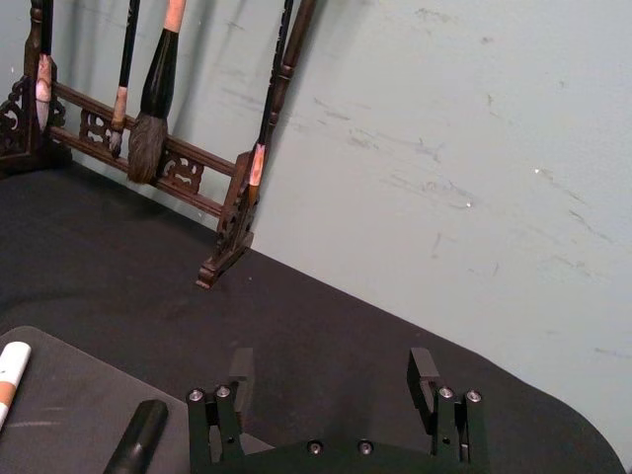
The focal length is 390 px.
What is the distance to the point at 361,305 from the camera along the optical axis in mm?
424

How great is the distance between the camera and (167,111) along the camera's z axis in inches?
13.72

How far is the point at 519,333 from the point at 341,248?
7.89 inches

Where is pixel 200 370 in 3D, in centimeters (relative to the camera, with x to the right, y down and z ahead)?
(-8.3, 9.8, 28.4)

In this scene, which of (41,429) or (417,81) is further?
(417,81)

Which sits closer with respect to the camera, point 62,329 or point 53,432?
point 53,432

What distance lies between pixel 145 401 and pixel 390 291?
0.27 metres

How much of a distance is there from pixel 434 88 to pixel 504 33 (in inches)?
2.56

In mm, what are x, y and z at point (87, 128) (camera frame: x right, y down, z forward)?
(-233, -111, 396)

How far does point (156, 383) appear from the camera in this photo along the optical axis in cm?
26.3

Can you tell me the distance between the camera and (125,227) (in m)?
0.40

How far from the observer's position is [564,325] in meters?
0.38

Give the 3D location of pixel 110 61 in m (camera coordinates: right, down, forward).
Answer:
(-0.229, -0.197, 0.432)

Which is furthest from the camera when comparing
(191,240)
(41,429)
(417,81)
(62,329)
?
(191,240)

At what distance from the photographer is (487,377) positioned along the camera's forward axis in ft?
1.26

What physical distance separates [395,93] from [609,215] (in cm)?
21.3

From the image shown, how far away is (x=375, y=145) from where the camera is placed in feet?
1.22

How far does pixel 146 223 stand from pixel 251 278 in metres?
0.13

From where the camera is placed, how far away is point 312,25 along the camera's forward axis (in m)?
0.35

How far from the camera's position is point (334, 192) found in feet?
1.31

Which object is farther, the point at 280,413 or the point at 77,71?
the point at 77,71

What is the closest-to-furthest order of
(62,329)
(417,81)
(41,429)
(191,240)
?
(41,429) < (62,329) < (417,81) < (191,240)

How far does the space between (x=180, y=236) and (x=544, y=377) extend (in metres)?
0.41
